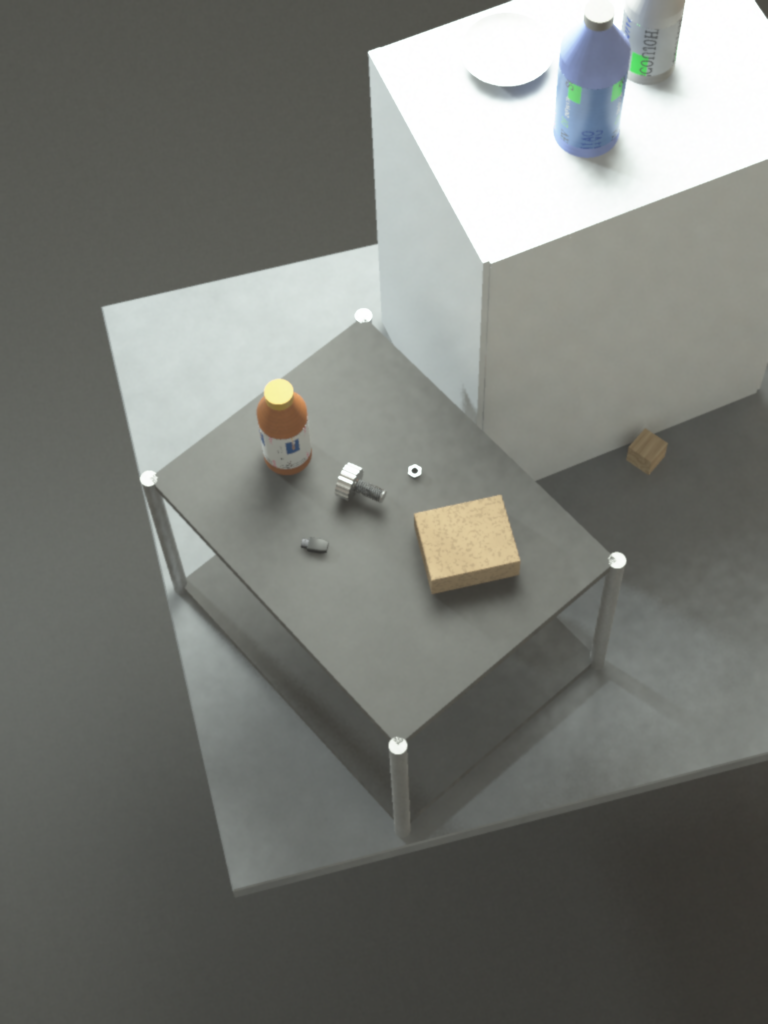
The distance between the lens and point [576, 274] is 2.0 m.
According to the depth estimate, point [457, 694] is 2.0 m from the camera.
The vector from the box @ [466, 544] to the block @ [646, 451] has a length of 0.5 m.
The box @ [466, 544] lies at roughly 2.0 m from the camera.
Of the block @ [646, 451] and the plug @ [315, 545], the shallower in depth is the plug.
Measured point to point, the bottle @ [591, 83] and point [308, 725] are 0.8 m apart.
